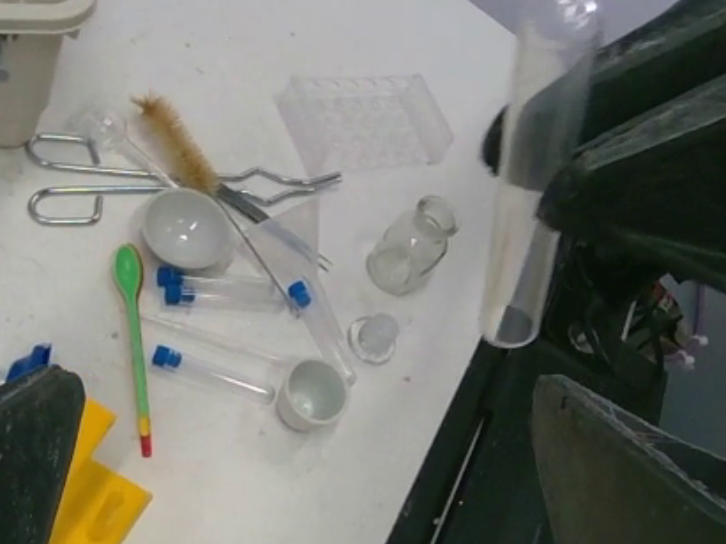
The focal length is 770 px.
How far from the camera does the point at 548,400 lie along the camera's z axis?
140 mm

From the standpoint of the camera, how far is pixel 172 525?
443mm

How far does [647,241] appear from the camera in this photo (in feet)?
0.467

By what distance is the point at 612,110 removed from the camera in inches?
5.52

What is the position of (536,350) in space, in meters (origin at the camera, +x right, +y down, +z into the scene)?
(0.141, 0.065, 0.633)

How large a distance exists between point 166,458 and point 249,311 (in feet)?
0.404

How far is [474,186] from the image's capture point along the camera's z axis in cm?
70.6

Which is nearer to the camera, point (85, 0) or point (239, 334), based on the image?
point (85, 0)

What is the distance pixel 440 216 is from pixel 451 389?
0.131 m

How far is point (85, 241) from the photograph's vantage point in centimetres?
51.4

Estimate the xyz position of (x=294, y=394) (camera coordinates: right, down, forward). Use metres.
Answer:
(-0.047, 0.083, 0.510)

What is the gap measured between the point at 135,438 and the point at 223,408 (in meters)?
0.061

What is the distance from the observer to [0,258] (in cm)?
48.2

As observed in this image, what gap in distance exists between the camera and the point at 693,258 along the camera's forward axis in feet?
0.494

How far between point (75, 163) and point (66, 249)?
73 mm

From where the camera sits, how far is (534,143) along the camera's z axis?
0.129m

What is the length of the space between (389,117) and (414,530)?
37.0 centimetres

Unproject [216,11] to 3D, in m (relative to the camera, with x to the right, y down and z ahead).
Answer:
(-0.131, -0.231, 0.681)

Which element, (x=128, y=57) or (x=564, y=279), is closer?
(x=128, y=57)

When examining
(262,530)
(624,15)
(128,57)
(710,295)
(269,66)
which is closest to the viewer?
(262,530)

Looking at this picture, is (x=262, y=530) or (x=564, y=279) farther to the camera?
(x=564, y=279)

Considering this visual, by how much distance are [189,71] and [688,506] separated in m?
0.607

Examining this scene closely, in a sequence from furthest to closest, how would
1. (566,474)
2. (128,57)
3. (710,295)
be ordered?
(710,295) → (128,57) → (566,474)
